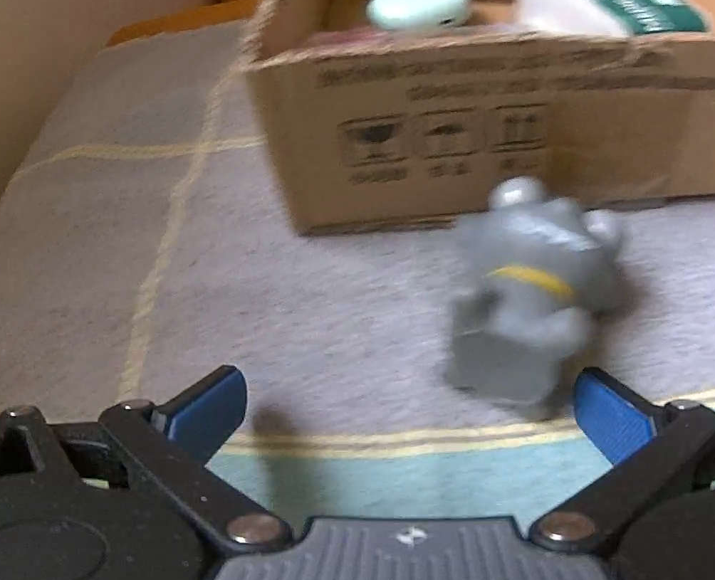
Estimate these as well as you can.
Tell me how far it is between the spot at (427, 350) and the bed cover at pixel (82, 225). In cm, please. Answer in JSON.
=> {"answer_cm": 17.0}
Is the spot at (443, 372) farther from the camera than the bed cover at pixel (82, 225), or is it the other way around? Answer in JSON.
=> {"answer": "bed cover at pixel (82, 225)"}
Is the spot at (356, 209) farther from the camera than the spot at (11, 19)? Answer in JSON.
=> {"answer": false}
